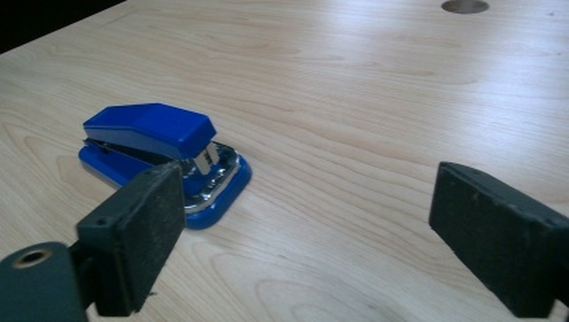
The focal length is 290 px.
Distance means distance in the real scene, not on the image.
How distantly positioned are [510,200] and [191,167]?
0.138m

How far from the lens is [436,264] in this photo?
0.140 meters

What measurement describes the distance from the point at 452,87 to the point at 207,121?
7.85 inches

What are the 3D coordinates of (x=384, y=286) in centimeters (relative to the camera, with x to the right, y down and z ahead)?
(4.7, 5.9, 13.6)

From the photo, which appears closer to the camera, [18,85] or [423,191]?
[423,191]

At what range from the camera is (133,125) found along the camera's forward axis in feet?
0.524

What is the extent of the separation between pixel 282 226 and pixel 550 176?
156 mm

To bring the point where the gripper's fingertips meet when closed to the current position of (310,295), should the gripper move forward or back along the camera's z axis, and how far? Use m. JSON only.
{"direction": "forward", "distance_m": 0.025}

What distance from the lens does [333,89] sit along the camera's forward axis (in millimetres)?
256

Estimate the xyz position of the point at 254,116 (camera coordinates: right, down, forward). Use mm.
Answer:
(-24, -37, 242)

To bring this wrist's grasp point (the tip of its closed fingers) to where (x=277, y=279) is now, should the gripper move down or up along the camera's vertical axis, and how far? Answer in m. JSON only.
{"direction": "down", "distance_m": 0.053}

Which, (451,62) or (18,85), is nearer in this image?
(451,62)

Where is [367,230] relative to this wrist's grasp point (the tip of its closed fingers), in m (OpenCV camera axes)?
(0.036, 0.031, 0.045)

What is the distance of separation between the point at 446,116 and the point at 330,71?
0.363ft

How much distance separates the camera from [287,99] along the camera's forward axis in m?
0.253

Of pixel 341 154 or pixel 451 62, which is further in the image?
pixel 451 62

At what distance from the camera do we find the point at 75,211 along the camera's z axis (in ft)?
0.637

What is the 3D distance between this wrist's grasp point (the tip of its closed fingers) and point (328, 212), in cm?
6.3

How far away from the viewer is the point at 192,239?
16.7cm

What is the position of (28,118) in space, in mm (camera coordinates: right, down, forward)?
(-252, -42, 286)

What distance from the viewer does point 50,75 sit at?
0.349 metres

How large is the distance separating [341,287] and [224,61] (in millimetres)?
264

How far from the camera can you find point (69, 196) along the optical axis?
204 millimetres

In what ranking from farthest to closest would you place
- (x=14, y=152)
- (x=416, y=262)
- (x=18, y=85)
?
(x=18, y=85) → (x=14, y=152) → (x=416, y=262)

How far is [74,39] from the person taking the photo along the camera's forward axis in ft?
1.403

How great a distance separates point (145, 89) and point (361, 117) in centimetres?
21.8

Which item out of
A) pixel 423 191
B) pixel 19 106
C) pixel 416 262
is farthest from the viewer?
pixel 19 106
